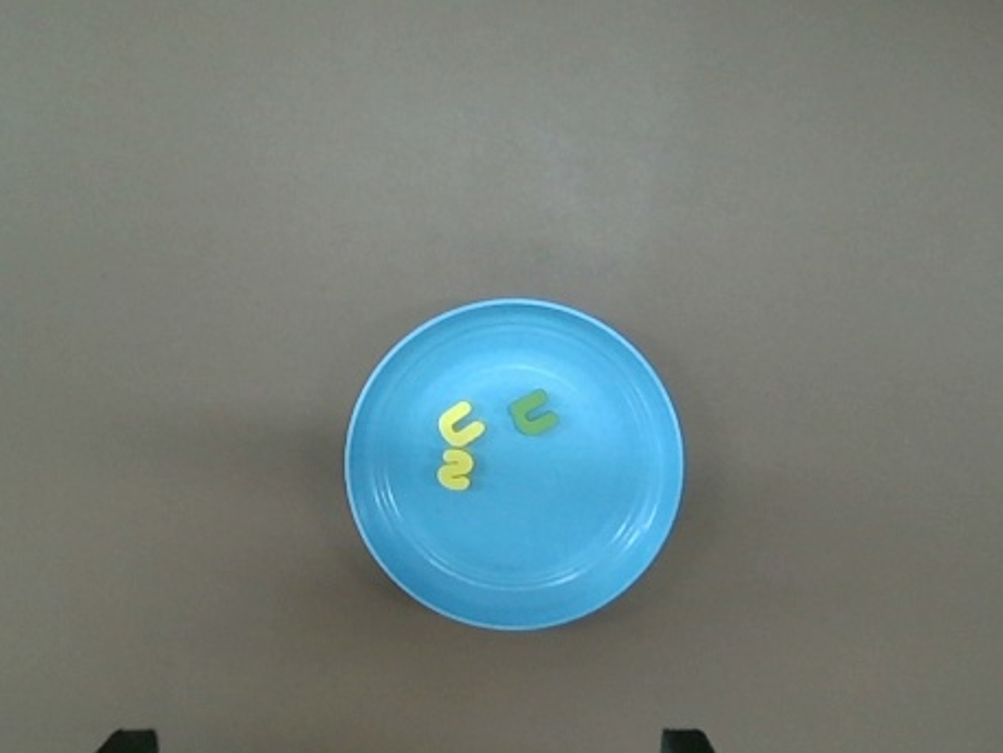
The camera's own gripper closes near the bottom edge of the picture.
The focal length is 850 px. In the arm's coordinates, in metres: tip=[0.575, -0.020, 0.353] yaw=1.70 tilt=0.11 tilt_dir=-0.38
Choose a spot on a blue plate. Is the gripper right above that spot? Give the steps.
Blue plate: pixel (591, 547)
Spot straight below the gripper: (478, 422)
Error right in the image ≈ 0.067 m
Error up in the image ≈ -0.078 m
Image right, in the arm's axes = (cos(yaw), sin(yaw)) = (cos(1.70), sin(1.70)) = (-0.129, 0.992)
Image up, in the arm's axes = (-sin(yaw), cos(yaw)) = (-0.992, -0.129)
Move = error right · image right + error up · image up = 0.067 · (-0.129, 0.992) + (-0.078) · (-0.992, -0.129) = (0.069, 0.077) m
Target = tip + move = (0.575, -0.020) + (0.069, 0.077) = (0.644, 0.057) m
Distance to move = √(0.069² + 0.077²) = 0.103 m
Lined up (within 0.02 m)? 0.103 ≥ 0.02, so no
